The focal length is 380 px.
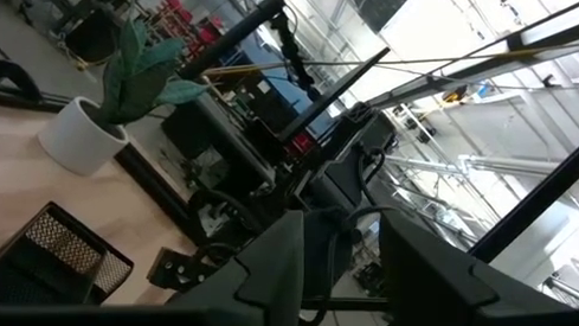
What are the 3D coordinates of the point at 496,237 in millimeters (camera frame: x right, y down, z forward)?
(375, 135, 674)

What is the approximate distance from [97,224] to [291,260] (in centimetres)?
46.2

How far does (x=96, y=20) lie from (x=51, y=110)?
10.217ft

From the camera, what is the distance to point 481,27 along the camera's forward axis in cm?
265.9

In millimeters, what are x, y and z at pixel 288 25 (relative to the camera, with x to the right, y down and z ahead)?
(-2, -411, 1140)

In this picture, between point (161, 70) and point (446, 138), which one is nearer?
point (161, 70)

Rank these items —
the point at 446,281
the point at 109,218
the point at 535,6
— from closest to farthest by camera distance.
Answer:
the point at 446,281 < the point at 109,218 < the point at 535,6

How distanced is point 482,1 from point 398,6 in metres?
0.728

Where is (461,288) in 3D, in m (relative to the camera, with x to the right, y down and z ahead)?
(0.028, 0.021, 0.062)

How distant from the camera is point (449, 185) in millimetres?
4007

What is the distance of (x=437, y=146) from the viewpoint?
4.054 metres

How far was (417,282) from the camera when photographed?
0.077 m

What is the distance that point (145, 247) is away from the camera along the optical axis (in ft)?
1.717

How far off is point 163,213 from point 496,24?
2.720 metres

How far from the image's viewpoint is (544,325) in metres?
0.042

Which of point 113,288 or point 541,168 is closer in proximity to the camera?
point 113,288

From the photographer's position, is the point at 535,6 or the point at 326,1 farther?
the point at 326,1

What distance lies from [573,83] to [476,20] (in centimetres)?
77.3

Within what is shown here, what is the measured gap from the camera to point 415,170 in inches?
164.15

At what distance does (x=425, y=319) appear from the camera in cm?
7.4

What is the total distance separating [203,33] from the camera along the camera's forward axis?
383.2 centimetres

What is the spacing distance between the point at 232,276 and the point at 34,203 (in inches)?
16.27

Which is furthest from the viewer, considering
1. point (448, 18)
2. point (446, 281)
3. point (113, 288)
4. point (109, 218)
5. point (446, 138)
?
point (446, 138)
